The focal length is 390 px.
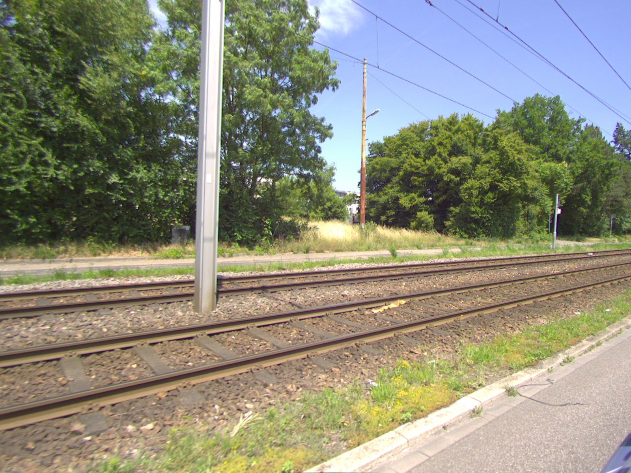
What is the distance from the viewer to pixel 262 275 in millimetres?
9808

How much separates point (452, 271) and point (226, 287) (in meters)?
7.29

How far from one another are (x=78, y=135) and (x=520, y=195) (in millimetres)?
39364

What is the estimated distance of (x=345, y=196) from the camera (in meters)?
44.6

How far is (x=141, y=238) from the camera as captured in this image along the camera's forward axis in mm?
15963

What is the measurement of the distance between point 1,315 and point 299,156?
16564mm

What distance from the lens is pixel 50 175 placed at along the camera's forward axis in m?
12.6

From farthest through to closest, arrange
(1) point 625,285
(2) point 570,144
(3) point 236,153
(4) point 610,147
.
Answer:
(2) point 570,144
(4) point 610,147
(3) point 236,153
(1) point 625,285

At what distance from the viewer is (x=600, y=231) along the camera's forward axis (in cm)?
5335

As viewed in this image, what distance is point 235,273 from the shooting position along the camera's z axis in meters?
10.4

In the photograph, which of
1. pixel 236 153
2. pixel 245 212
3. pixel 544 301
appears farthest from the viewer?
pixel 245 212

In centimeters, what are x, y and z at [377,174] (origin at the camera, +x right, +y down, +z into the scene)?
(649, -622, 4038)

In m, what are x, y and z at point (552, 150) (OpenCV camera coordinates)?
(29.58, -10.34, 47.30)

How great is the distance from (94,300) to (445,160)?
31056mm

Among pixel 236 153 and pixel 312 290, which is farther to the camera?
pixel 236 153

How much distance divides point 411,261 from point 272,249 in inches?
272

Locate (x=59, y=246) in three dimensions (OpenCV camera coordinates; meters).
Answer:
(-8.90, 0.32, 14.12)

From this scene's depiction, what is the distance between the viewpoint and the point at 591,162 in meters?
47.4

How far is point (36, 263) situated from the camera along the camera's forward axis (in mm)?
13101

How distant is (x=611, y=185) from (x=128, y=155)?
5548 cm

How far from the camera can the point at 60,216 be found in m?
13.9

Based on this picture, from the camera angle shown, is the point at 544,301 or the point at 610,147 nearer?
the point at 544,301
